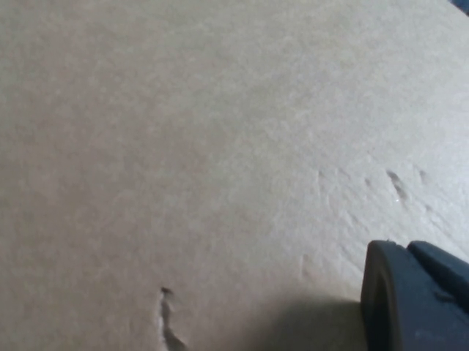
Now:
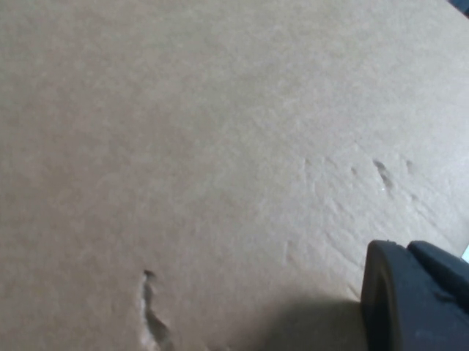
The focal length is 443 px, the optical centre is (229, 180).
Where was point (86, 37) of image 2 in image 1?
[99, 53]
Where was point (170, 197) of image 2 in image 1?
[185, 213]
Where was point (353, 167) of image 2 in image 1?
[367, 179]
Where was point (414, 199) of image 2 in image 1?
[428, 210]
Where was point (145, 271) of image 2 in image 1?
[162, 289]
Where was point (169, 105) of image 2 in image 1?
[182, 120]
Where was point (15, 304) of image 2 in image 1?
[35, 324]
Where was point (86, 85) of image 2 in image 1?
[101, 102]
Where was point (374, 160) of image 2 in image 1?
[388, 171]
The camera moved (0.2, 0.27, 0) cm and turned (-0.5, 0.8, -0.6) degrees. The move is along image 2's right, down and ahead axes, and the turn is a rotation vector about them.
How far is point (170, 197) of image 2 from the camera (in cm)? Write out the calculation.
Same point in image 1: (185, 213)
Lens distortion: small
Without the rotation = (185, 213) rotated by (0.5, -0.8, 0.6) degrees = (178, 209)
Shift in y = 209 - 197 = 12 px
Pixels from centre = 209 - 180 = 29 px
Depth = (focal length * move down - pixels from centre * move ahead) / shift = (443 * 0.27 - 29 * 0) / 12 = (119.61 - 0) / 12 = 119.61 / 12 = 10.0 cm
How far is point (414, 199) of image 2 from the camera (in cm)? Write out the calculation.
Same point in image 1: (428, 210)
Lens distortion: small
Without the rotation = (428, 210) rotated by (0.5, -0.8, 0.6) degrees = (420, 208)
Shift in y = 208 - 199 = 9 px, too small to triangulate
Depth by eye ~ 14.5 cm
